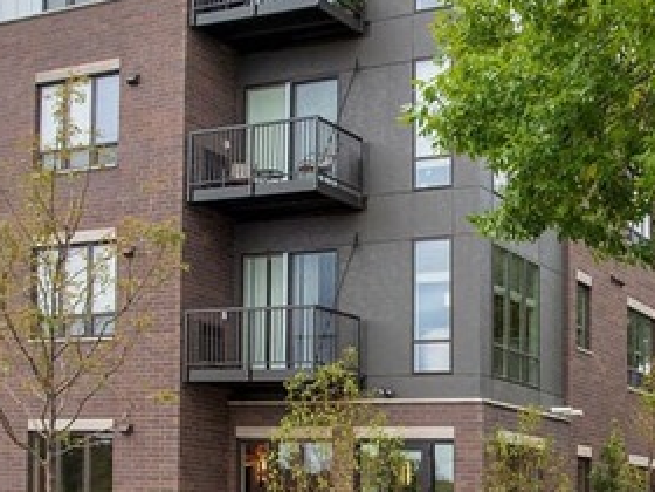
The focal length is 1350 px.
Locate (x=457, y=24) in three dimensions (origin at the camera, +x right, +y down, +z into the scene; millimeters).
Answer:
(1280, -2167, 13342)

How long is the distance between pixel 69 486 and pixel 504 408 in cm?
841

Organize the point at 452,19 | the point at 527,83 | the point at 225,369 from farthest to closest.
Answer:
the point at 225,369 → the point at 452,19 → the point at 527,83

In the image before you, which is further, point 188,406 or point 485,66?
point 188,406

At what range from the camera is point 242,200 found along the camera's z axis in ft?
82.4

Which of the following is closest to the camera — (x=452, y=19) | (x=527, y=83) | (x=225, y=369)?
(x=527, y=83)

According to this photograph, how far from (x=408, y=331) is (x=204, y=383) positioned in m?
3.84

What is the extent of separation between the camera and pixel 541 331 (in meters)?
26.5

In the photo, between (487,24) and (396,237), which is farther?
(396,237)

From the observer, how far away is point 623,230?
13.1 metres

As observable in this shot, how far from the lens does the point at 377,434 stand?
16832 mm

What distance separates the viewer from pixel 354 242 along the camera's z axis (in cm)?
2517

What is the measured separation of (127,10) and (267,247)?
5.21 meters

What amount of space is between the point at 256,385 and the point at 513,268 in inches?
208

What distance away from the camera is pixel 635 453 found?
1217 inches

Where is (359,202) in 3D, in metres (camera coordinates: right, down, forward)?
(0.59, -0.79, 25.00)

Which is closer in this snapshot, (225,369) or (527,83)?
(527,83)

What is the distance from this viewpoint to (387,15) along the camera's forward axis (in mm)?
25513

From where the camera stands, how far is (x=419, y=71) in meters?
24.9

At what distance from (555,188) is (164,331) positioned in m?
14.1

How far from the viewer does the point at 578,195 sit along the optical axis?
12073 millimetres

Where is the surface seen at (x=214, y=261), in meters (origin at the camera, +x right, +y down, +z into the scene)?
(-2.11, 0.30, 25.75)

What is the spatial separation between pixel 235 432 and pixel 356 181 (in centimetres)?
524
